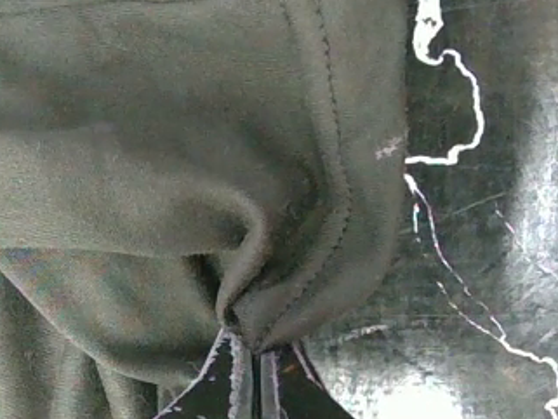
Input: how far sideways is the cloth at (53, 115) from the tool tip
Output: 4.2 cm left
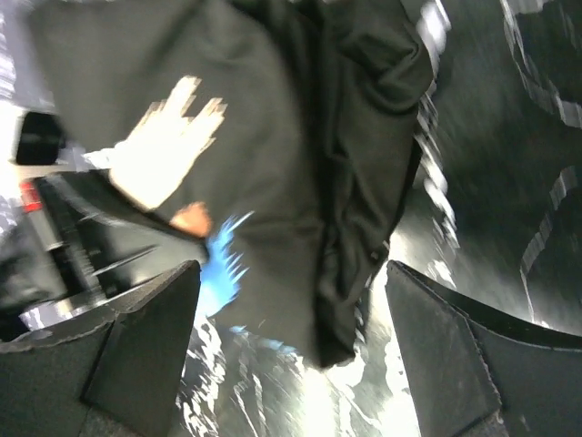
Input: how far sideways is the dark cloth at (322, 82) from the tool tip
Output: 1.5 cm right
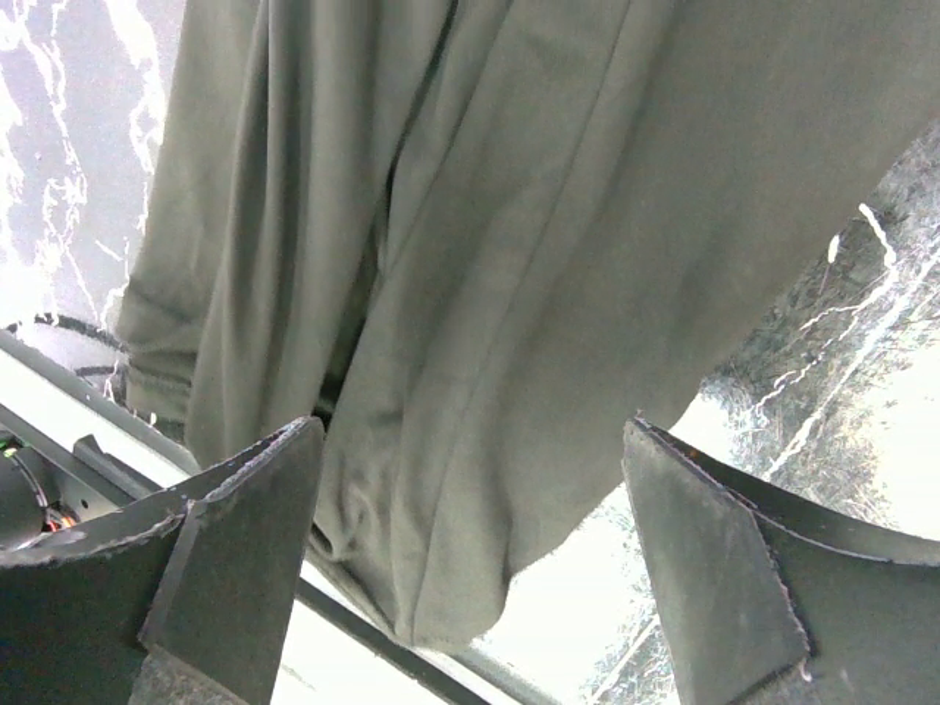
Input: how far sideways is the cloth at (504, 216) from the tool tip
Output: 1.1 cm right
